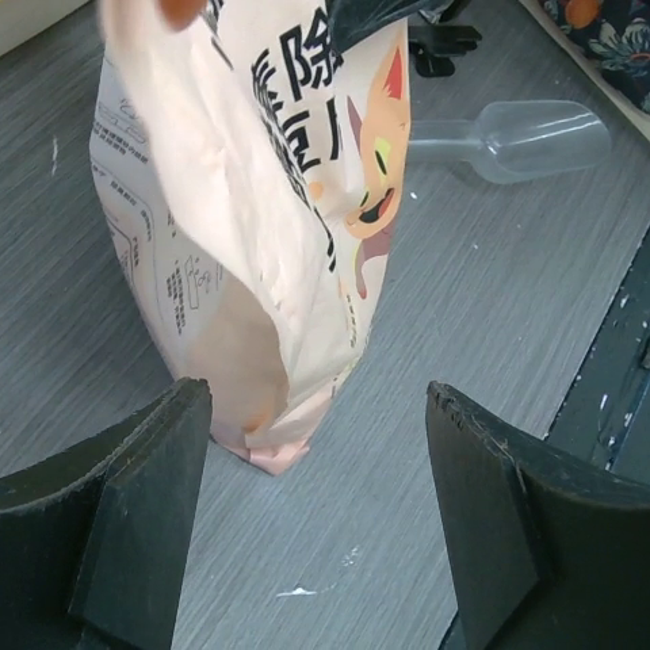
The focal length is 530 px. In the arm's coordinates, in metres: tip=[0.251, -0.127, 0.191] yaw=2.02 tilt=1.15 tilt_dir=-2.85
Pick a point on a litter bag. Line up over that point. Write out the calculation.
Litter bag: pixel (248, 145)
Where the gripper would land: (221, 429)
Offset right in the picture ≈ -0.024 m (as if seen from straight overhead; perspective puts the point's pixel right of the landing spot)
Offset up in the picture ≈ 0.065 m
Picture right, in the arm's axes = (cos(yaw), sin(yaw)) = (cos(2.02), sin(2.02)) = (-0.434, 0.901)
Picture up, in the arm's axes = (-sin(yaw), cos(yaw)) = (-0.901, -0.434)
Move = offset right × picture right + offset up × picture up = -0.024 × (-0.434, 0.901) + 0.065 × (-0.901, -0.434) = (-0.048, -0.050) m
Goal = tip + move = (0.251, -0.127) + (-0.048, -0.050) = (0.203, -0.177) m
Length of the move = √((-0.048)² + (-0.050)²) = 0.069 m
Lined up already (within 0.02 m)? 0.069 ≥ 0.02, so no
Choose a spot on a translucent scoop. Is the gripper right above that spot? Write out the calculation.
Translucent scoop: pixel (519, 141)
Where the gripper would land: (221, 429)
Offset right in the picture ≈ 0.209 m
Offset up in the picture ≈ 0.215 m
Picture right, in the arm's axes = (cos(yaw), sin(yaw)) = (cos(2.02), sin(2.02)) = (-0.434, 0.901)
Picture up, in the arm's axes = (-sin(yaw), cos(yaw)) = (-0.901, -0.434)
Move = offset right × picture right + offset up × picture up = 0.209 × (-0.434, 0.901) + 0.215 × (-0.901, -0.434) = (-0.284, 0.095) m
Goal = tip + move = (0.251, -0.127) + (-0.284, 0.095) = (-0.033, -0.032) m
Length of the move = √((-0.284)² + 0.095²) = 0.299 m
Lined up (within 0.02 m)? 0.299 ≥ 0.02, so no
